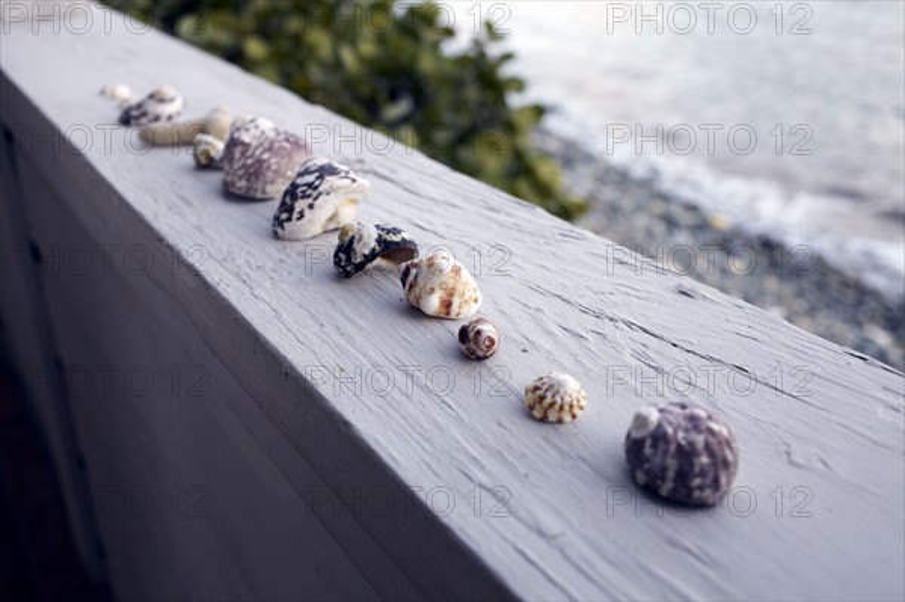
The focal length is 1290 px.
Can you tell how far point 753,492 is from the camera?
Answer: 29 cm.
Give the depth of the seashell at 682,453 relative to the camera.
Answer: 29 cm.
What's the camera depth reading for the white spiral seashell at 441,287?
Answer: 35 cm.
